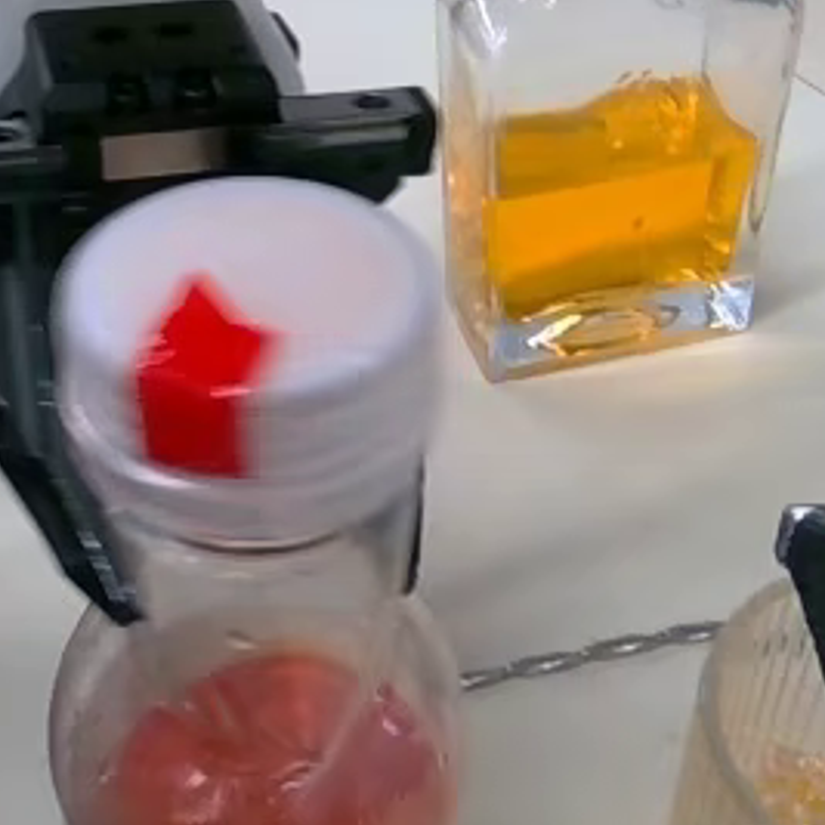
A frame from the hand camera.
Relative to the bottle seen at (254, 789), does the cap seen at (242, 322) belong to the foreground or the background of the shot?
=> the foreground
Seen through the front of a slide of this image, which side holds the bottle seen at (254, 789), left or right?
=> left
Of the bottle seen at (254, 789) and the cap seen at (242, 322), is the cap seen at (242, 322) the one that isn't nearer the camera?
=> no
